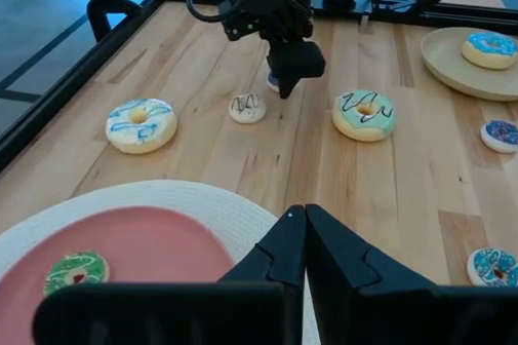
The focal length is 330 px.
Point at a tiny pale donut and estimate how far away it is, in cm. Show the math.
Pixel: (143, 123)
Edge pixels: (106, 126), (176, 126)
Apparent size = 176 - 106 = 70 px
Actual size ~ 8.1 cm
Distance from the camera = focal length * actual size / apparent size = 330 * 8.1 / 70 = 38.2 cm
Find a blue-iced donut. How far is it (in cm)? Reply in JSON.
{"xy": [495, 271], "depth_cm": 29.4}
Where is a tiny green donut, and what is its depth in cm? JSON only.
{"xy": [81, 268], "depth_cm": 27.7}
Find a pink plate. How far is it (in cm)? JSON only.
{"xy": [156, 245], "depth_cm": 29.9}
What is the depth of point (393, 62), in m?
0.557
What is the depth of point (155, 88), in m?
0.491
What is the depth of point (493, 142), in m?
0.412
